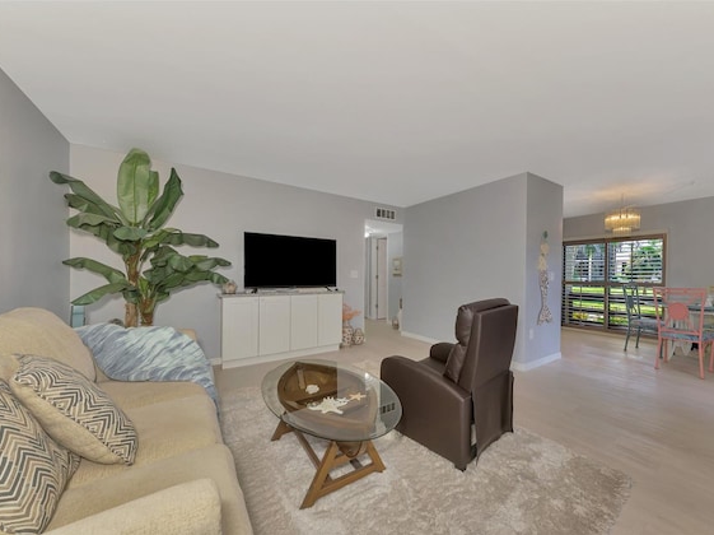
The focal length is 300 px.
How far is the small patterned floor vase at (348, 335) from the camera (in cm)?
464.1
